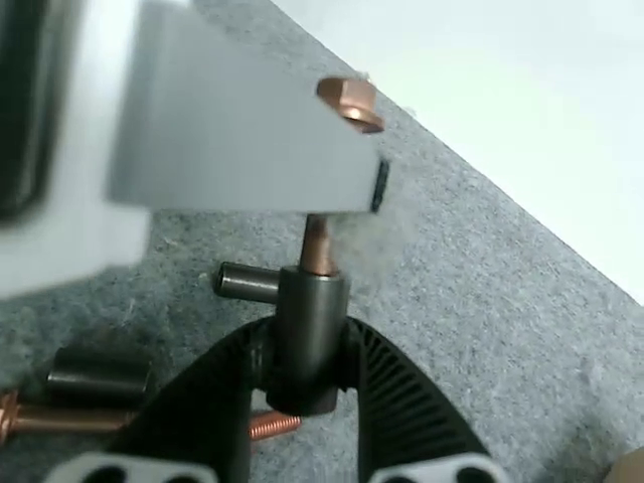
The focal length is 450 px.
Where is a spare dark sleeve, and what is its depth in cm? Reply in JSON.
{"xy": [245, 282], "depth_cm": 21.9}
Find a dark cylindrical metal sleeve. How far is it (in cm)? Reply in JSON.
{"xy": [310, 302], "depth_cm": 10.7}
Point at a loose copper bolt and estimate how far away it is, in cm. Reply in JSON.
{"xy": [50, 416], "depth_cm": 15.4}
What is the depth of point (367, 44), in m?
0.451
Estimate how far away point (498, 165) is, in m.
0.428
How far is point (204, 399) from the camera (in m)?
0.088
